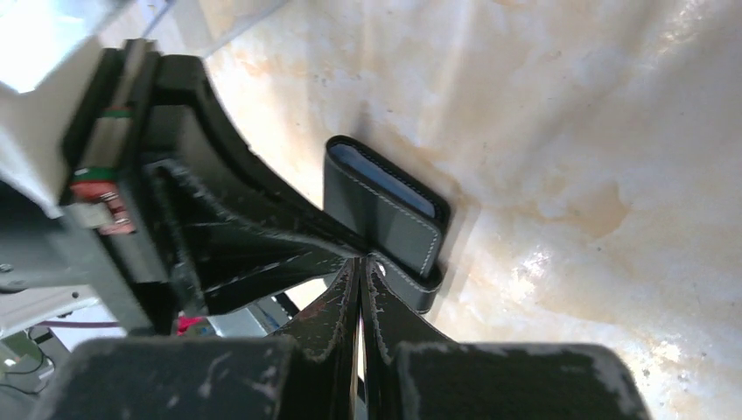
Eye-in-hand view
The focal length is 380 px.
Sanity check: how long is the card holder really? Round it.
about 3 inches
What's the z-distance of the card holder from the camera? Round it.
about 7 inches
